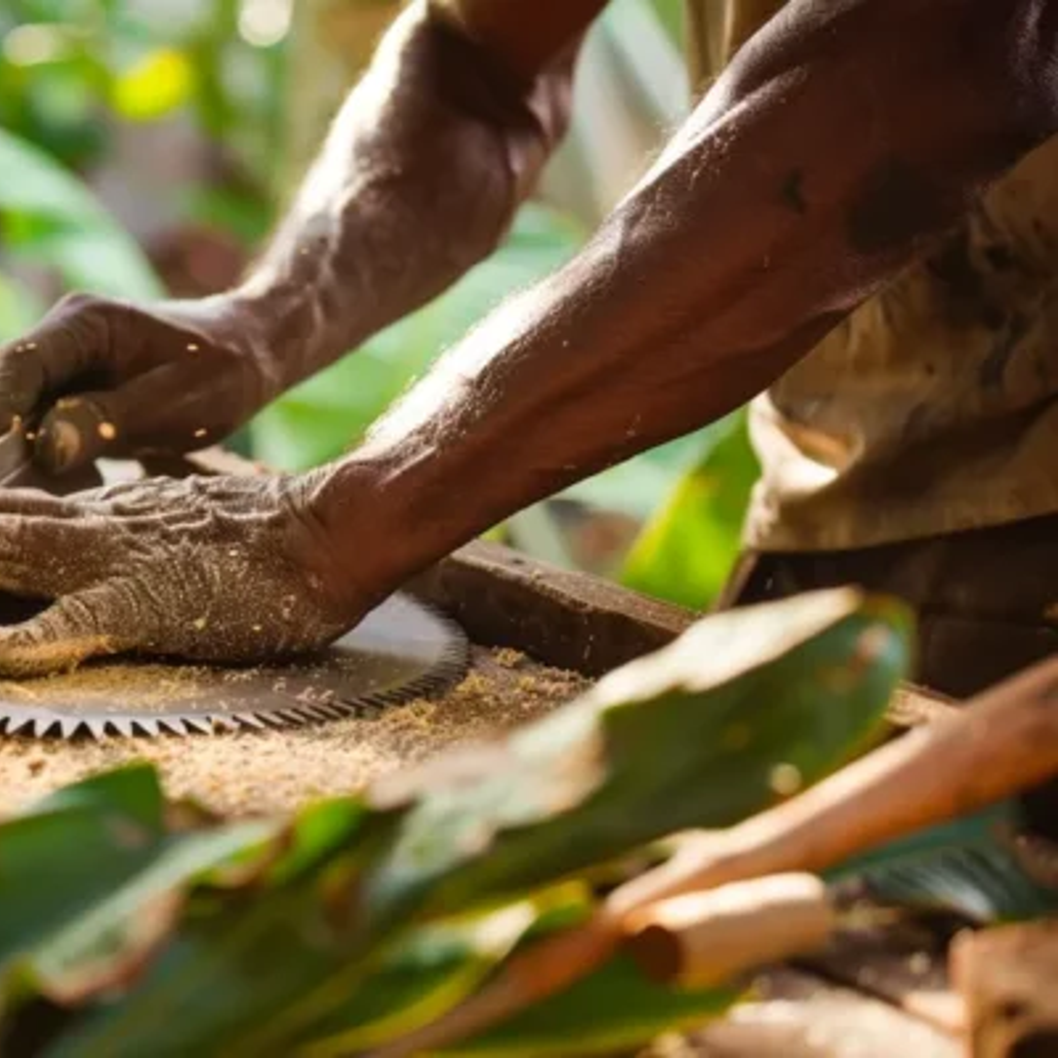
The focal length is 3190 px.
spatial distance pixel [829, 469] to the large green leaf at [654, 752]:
52cm
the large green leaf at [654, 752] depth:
87cm
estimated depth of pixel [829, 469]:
136cm
